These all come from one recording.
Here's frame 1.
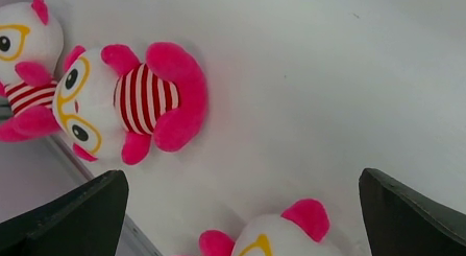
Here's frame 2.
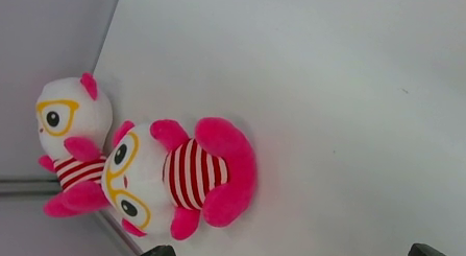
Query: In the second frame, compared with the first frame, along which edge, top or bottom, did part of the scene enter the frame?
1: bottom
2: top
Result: 2
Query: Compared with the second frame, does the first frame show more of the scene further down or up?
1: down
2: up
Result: 1
